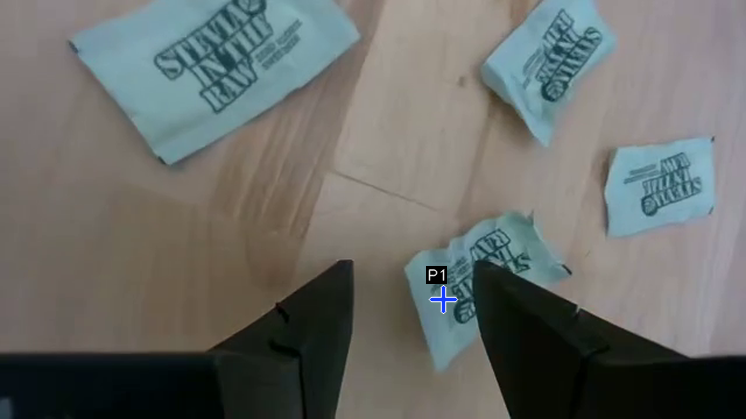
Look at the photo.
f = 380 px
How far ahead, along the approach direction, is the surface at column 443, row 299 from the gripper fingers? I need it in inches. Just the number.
0.3
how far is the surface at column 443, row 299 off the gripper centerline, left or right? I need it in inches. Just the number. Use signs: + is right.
+0.5
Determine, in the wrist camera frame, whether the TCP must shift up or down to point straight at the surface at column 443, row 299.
down
